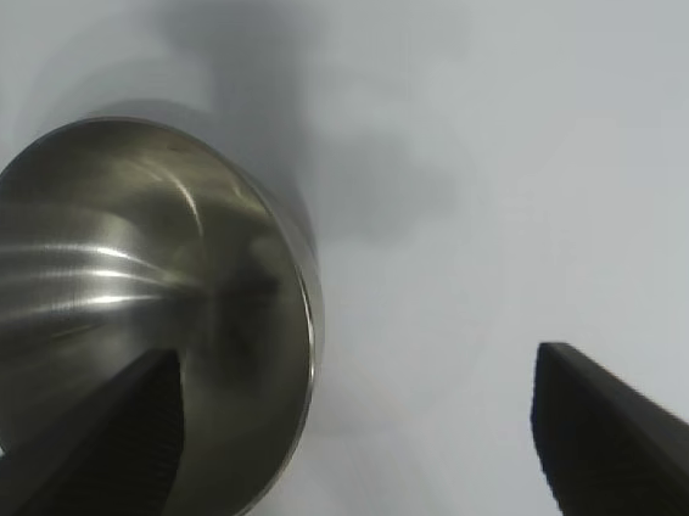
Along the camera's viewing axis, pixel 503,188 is 33.1 centimetres out.
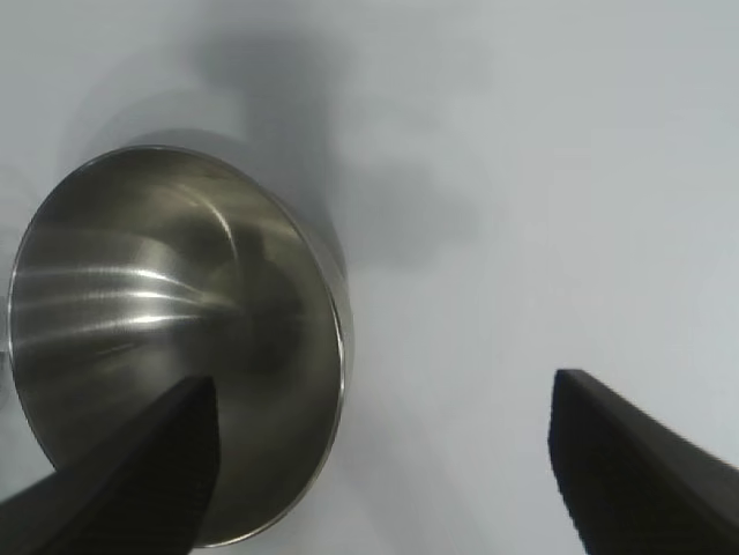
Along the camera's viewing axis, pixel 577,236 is 32.3 centimetres out.
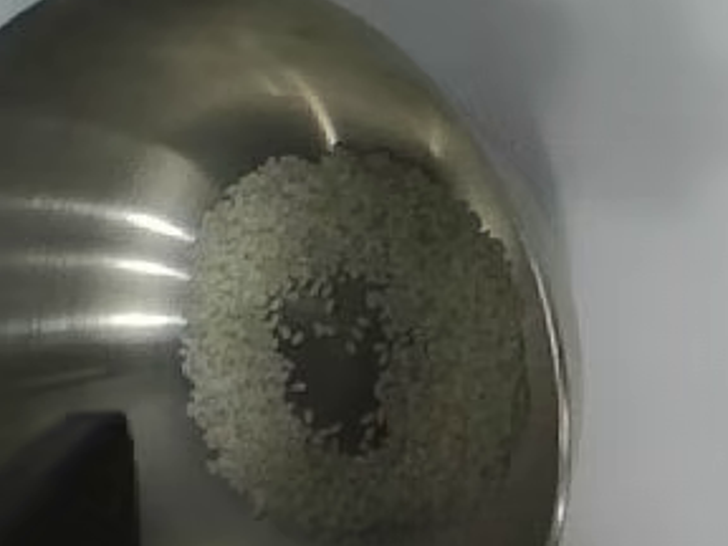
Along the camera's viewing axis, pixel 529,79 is 36.4 centimetres out.
